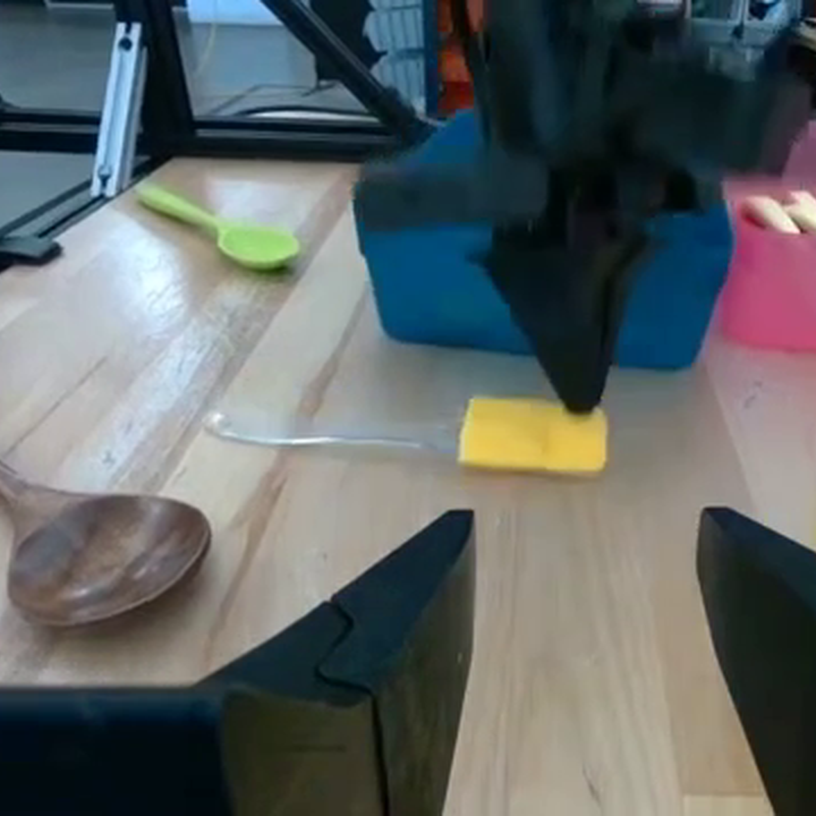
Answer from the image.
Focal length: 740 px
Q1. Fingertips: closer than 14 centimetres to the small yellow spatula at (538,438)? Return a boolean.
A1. false

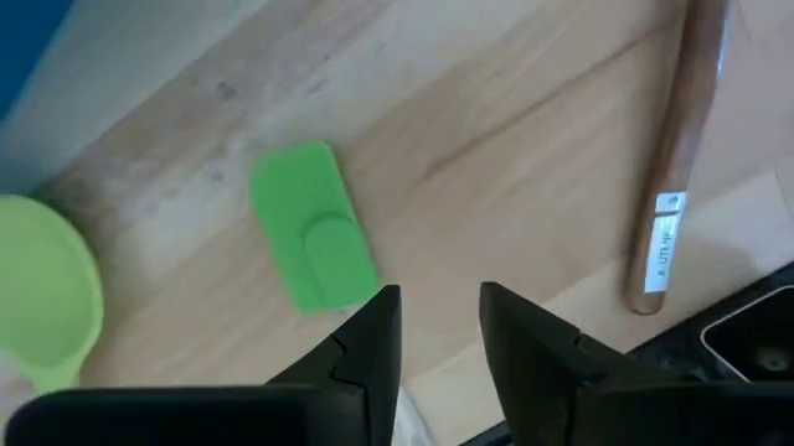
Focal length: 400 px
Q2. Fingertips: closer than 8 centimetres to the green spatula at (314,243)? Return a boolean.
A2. true

